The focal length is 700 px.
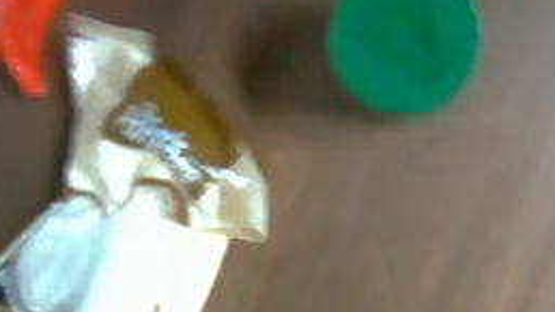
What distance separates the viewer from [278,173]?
40.1cm

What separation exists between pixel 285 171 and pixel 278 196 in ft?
0.050

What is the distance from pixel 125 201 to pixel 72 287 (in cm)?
6.2

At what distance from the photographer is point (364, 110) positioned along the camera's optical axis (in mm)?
391

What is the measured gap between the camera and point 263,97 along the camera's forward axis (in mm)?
403

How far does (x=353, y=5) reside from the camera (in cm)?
30.9

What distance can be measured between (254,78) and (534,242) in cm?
18.1

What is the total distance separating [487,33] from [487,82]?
27 mm

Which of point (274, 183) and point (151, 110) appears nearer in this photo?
point (151, 110)

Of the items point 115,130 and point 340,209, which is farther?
point 340,209

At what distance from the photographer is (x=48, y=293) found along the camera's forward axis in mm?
405

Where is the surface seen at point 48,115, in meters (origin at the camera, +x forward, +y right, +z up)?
(0.430, -0.132, 0.023)

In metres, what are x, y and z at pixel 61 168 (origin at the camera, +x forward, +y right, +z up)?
(0.428, -0.126, -0.009)

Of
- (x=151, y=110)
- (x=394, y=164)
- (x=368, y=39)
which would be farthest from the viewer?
(x=394, y=164)

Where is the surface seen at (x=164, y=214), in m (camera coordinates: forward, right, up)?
(0.378, -0.059, -0.031)

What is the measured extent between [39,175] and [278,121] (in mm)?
147

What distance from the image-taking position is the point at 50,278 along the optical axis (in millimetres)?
404

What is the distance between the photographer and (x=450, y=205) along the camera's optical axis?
0.381 m

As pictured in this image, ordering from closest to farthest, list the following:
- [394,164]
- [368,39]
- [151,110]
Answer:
[368,39] < [151,110] < [394,164]

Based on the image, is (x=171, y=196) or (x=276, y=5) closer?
(x=171, y=196)

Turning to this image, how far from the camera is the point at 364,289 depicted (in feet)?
1.285

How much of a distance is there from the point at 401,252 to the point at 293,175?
75 millimetres

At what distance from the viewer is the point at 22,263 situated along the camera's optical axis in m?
0.410
